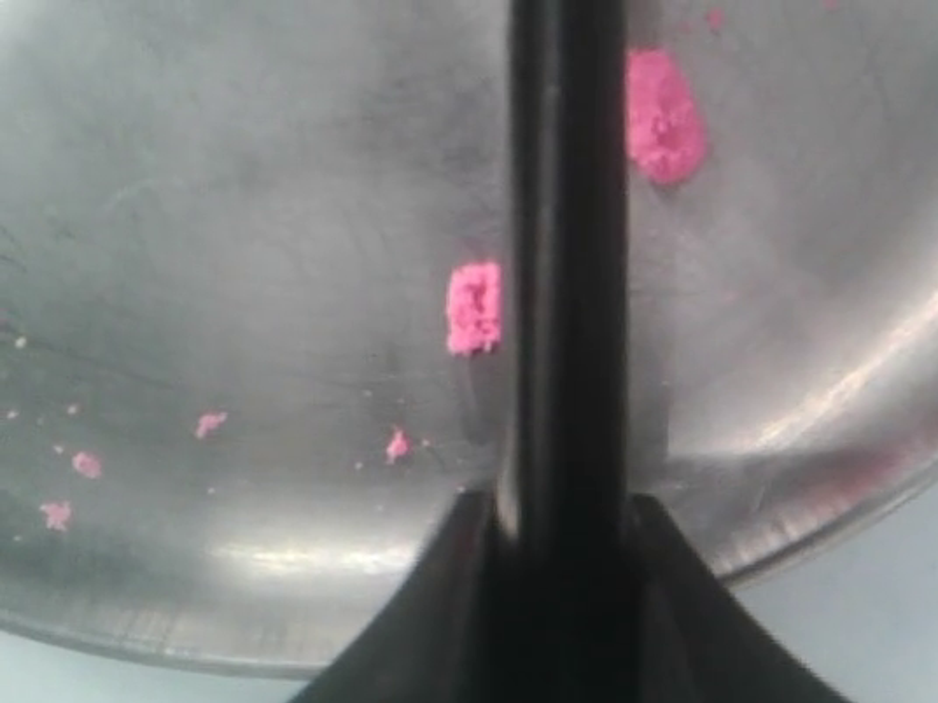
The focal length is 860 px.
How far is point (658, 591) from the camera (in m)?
0.092
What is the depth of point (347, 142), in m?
0.127
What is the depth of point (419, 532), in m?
0.139
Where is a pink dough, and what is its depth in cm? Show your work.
Pixel: (667, 132)
Endpoints: (667, 53), (667, 184)
Span in pixels = 184 - 53 = 131 px
Real span ~ 1.8 cm
Distance from the camera = focal length * real span / span in pixels = 860 * 1.8 / 131 = 11.8 cm
